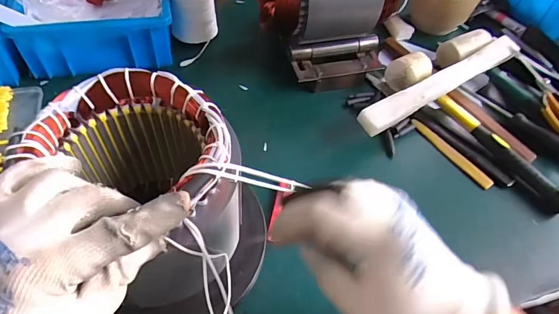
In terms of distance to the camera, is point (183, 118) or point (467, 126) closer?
point (183, 118)

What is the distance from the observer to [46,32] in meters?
0.472

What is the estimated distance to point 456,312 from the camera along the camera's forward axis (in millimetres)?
217

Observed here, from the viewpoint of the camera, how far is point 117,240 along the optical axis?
0.198 m

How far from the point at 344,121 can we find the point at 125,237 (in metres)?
0.369

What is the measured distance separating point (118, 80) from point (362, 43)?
380mm

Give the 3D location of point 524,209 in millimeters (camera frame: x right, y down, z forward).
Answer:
(301, 64, 461)

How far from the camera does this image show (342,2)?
513mm

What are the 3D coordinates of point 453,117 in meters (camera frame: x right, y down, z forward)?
(0.243, -0.056, 0.525)

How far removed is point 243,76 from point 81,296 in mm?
424

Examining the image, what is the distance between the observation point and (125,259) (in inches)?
8.55

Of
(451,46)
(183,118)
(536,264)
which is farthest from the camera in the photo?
(451,46)

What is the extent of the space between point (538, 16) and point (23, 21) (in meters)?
0.805

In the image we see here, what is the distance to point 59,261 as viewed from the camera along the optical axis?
183mm

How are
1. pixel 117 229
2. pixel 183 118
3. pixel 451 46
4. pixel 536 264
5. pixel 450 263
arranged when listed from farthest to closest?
pixel 451 46 > pixel 536 264 > pixel 183 118 > pixel 450 263 > pixel 117 229

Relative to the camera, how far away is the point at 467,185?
490mm

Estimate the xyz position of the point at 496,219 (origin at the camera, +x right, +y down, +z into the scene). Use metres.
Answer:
(0.270, 0.078, 0.468)

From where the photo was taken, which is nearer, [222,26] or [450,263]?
[450,263]

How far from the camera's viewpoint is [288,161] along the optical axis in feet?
1.568

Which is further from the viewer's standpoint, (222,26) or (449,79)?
(222,26)

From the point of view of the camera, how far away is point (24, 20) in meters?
0.470

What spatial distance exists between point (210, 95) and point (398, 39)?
0.347 m

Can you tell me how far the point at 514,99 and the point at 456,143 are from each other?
0.144 m
